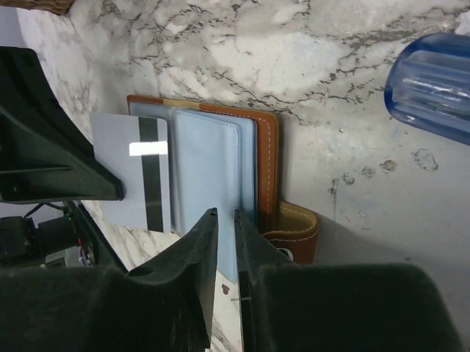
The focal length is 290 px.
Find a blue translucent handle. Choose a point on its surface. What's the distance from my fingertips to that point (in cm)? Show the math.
Where the fingertips would meet: at (226, 215), depth ≈ 14.9 cm
Blue translucent handle: at (427, 94), depth ≈ 6.9 cm
Forward = object depth - fingertip depth = 6.9 - 14.9 = -8.0 cm
Right of the fingertips ≈ 5.2 cm
Down from the fingertips ≈ -4.0 cm
Distance = √(forward² + right² + down²) = √((-8.0)² + 5.2² + (-4.0)²) = 10.3 cm
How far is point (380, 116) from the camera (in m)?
0.10
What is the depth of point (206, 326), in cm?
10.1
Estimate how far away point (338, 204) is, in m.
0.12
